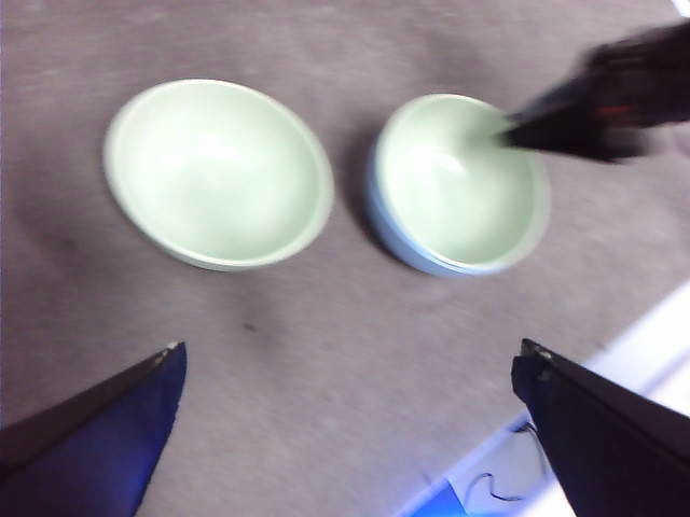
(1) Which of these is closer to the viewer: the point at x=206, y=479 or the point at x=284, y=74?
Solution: The point at x=206, y=479
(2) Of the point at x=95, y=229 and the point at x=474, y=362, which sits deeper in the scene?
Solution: The point at x=474, y=362
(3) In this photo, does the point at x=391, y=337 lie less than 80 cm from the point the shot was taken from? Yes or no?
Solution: Yes
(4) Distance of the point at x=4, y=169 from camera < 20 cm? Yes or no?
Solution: No
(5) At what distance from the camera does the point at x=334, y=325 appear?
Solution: 36.3 cm
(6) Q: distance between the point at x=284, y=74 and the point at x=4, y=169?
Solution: 23.3 cm
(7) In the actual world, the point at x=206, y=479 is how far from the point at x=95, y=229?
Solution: 17.6 cm
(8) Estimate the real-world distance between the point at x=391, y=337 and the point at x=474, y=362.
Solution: 7.5 cm
